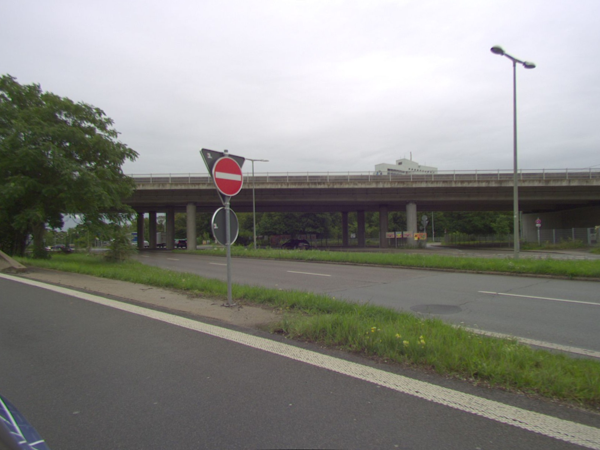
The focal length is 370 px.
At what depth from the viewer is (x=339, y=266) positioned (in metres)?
18.7

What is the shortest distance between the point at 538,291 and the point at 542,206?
56917 mm

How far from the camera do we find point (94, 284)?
420 inches

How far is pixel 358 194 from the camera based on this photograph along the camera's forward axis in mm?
44865

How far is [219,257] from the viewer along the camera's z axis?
31.8m

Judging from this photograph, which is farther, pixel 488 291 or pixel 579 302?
pixel 488 291

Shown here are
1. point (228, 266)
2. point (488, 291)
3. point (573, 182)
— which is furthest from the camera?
point (573, 182)

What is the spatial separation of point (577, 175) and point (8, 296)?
4912 cm

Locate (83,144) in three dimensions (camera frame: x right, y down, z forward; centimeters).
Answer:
(-1148, -416, 1989)

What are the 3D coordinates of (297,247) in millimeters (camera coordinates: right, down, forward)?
(-129, 1507, 26146)

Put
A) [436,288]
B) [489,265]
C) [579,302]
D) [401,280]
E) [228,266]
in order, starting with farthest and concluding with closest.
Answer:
[228,266], [489,265], [401,280], [436,288], [579,302]

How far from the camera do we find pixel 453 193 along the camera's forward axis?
4240 cm

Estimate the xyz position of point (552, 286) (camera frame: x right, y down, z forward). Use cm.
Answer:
(682, 162, 1005)

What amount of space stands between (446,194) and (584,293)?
35.5 meters

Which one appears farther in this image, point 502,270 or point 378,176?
point 378,176

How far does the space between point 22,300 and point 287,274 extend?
9.55 m

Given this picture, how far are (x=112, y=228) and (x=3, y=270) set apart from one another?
843 centimetres

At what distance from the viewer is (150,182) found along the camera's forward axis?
43.9 m

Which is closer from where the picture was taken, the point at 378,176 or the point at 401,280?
the point at 401,280

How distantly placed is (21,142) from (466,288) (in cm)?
1976

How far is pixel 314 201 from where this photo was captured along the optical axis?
4568cm

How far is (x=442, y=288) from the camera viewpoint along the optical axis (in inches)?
417

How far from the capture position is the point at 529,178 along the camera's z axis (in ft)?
134
